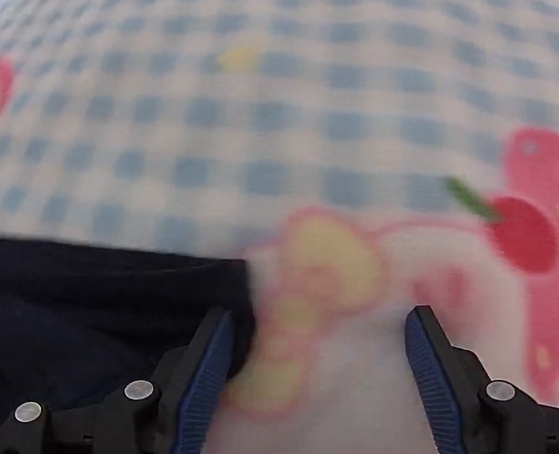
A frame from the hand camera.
greater camera distance (the blanket at (319, 65), pixel (466, 189)): the blanket at (319, 65)
pixel (56, 43) camera range: 206 millimetres
pixel (456, 398) or pixel (218, 315) farther away: pixel (218, 315)
viewer distance to pixel (180, 159): 150 millimetres
pixel (87, 233) distance to camera: 139 millimetres
